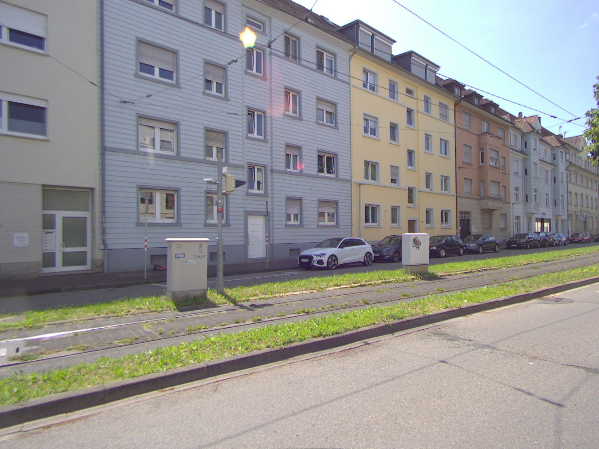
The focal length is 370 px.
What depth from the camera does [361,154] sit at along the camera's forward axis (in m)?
25.3

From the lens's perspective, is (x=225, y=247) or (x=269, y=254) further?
(x=269, y=254)

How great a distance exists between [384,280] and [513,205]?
39.4 metres

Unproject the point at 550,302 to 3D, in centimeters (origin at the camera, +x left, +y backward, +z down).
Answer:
(-542, -768, 163)

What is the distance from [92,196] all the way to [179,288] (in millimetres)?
8695

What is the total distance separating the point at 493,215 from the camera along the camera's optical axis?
39.2 m

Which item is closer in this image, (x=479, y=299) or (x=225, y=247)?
(x=479, y=299)

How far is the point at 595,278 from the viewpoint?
11.1m

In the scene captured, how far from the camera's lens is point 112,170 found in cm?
1528

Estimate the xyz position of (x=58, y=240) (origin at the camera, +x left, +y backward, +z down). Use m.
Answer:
(9.23, -14.70, 0.61)

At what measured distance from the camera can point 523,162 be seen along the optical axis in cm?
4455

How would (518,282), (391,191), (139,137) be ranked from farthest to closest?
(391,191) → (139,137) → (518,282)

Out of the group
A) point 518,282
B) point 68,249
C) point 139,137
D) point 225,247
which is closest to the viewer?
point 518,282

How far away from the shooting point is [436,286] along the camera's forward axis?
10138 millimetres

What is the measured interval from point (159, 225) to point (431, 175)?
23292 millimetres

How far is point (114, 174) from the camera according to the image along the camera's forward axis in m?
15.3

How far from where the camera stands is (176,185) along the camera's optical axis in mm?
16958

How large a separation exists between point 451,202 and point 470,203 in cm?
364

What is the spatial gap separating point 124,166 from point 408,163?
73.1ft

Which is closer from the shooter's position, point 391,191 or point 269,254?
point 269,254

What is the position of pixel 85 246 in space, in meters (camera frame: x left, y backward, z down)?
(8.55, -15.23, 0.85)

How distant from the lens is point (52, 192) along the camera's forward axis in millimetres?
14655

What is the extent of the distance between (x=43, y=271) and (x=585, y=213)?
266ft
